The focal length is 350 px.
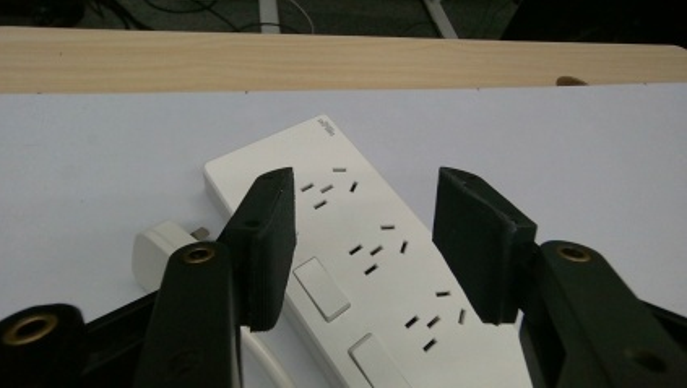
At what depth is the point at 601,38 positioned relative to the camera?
1078 millimetres

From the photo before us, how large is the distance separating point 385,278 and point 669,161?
0.991 ft

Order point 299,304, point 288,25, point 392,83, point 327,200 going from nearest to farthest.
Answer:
point 299,304, point 327,200, point 392,83, point 288,25

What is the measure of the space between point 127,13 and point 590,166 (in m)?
1.491

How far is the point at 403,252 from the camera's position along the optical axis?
0.186 m

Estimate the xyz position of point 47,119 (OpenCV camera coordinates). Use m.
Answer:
(-0.184, -0.047, 0.217)

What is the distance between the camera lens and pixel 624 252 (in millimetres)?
244

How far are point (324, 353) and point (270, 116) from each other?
165mm

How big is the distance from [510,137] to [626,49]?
0.997ft

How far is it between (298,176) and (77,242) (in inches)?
4.72

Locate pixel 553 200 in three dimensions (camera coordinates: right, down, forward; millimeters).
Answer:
(154, 5, 257)

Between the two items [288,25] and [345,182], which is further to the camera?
[288,25]

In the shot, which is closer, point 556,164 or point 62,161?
point 62,161

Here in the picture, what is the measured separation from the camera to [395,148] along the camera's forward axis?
0.257 metres

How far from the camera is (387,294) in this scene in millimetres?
172

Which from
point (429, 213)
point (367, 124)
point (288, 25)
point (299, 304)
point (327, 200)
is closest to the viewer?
point (299, 304)

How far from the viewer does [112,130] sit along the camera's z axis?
0.222m

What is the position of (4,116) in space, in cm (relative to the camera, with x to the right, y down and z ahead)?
(-20.7, -4.8, 21.3)

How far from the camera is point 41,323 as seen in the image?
0.060m

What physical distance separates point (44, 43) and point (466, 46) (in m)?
0.386

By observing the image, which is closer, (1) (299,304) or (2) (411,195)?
(1) (299,304)

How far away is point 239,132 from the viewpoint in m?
0.239

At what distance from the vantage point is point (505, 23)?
5.355ft
